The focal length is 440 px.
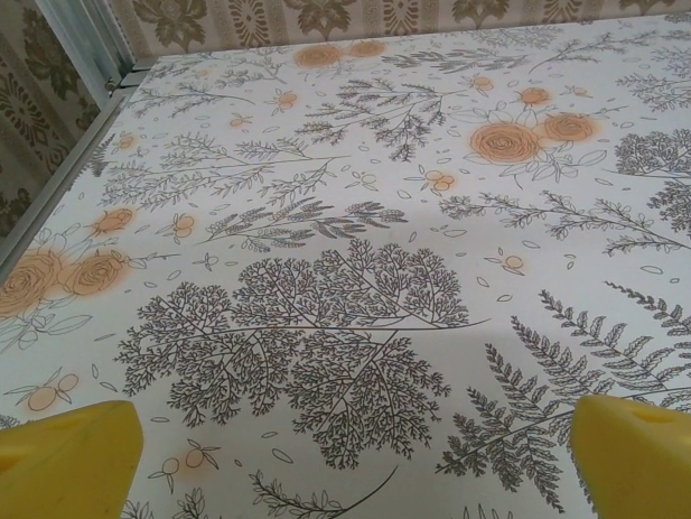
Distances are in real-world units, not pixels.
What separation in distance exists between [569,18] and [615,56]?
0.104m

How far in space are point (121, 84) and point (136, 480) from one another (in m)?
0.373

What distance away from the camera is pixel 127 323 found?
0.675 ft

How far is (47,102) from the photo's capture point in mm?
374

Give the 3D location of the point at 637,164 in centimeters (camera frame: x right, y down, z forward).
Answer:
(16.1, -5.2, 23.6)

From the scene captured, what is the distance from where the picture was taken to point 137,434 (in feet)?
0.309

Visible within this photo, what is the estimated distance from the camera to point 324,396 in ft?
0.565

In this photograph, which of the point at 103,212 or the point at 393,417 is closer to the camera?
the point at 393,417

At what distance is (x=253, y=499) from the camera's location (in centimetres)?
15.1

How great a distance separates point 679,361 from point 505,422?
0.239 feet

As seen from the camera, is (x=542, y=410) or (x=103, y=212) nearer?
(x=542, y=410)

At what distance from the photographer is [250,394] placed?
176mm

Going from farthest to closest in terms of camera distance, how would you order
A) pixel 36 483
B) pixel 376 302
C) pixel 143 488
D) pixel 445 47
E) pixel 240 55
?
pixel 240 55, pixel 445 47, pixel 376 302, pixel 143 488, pixel 36 483

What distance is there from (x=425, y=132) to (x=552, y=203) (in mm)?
92

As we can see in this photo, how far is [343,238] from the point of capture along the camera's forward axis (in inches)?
8.87

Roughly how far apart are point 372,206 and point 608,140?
146mm

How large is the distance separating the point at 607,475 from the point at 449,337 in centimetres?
10.1

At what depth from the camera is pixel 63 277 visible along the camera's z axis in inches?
9.04

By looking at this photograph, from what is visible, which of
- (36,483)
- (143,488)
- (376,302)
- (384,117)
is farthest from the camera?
(384,117)

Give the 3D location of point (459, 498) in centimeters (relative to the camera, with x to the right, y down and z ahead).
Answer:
(3.8, 8.0, 14.4)

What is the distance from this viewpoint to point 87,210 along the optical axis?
0.864ft

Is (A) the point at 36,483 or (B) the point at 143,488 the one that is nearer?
(A) the point at 36,483

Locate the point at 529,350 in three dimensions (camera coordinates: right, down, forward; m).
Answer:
(0.074, 0.037, 0.175)
